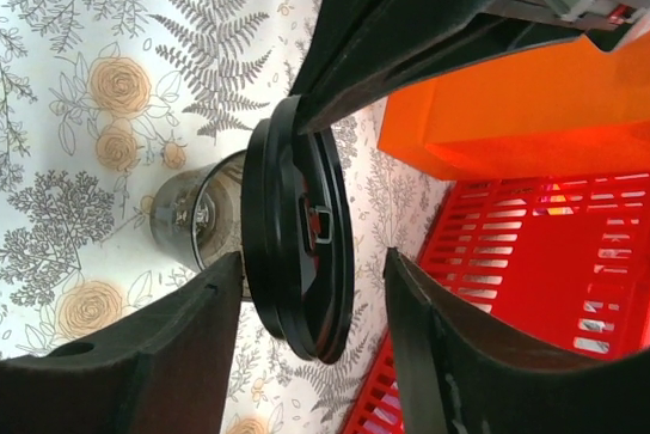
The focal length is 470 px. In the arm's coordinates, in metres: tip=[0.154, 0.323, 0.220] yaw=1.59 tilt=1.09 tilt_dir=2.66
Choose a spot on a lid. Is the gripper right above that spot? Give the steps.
Lid: pixel (296, 222)
Going straight down, the gripper lands at: (292, 259)
Error right in the image ≈ 0.004 m
Error up in the image ≈ 0.012 m
Image right, in the arm's axes = (cos(yaw), sin(yaw)) = (cos(1.59), sin(1.59)) = (-0.019, 1.000)
Image up, in the arm's axes = (-sin(yaw), cos(yaw)) = (-1.000, -0.019)
Move = error right × image right + error up × image up = 0.004 × (-0.019, 1.000) + 0.012 × (-1.000, -0.019) = (-0.012, 0.004) m
Target = tip + move = (0.154, 0.323) + (-0.012, 0.004) = (0.142, 0.327) m
Length of the move = √((-0.012)² + 0.004²) = 0.013 m
Lined up (within 0.02 m)? 0.013 < 0.02, so yes
